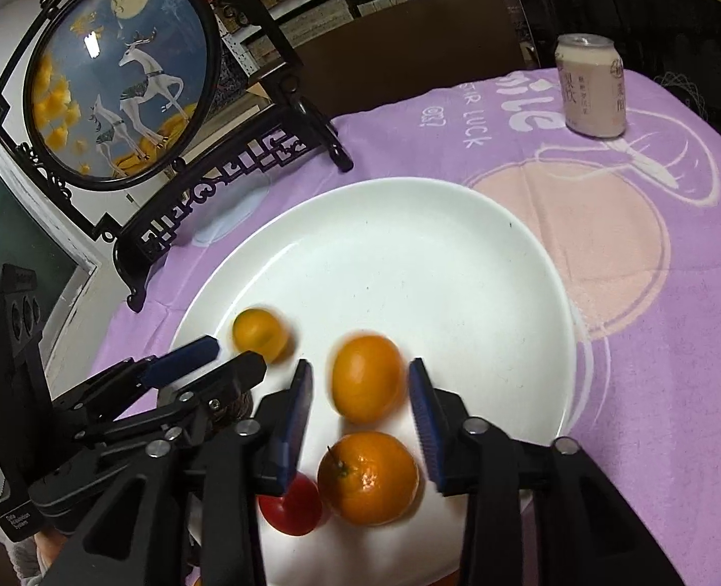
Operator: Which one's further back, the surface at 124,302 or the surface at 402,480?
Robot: The surface at 124,302.
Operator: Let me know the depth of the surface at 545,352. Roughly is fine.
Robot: 11 cm.
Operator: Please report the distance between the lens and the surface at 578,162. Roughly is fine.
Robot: 19 cm.
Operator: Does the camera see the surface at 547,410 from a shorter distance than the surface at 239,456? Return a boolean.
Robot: False
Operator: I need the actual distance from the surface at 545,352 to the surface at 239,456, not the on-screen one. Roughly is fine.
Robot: 11 cm.
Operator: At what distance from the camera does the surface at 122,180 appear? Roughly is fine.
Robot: 31 cm.
